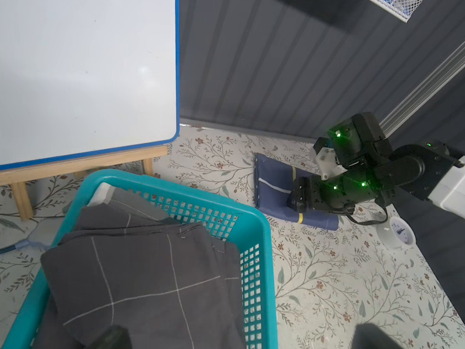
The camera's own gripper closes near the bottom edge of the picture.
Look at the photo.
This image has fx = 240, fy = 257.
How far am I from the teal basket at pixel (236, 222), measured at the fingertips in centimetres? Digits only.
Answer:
29.0
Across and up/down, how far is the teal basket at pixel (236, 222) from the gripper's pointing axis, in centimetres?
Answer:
left 0.4 and down 11.5
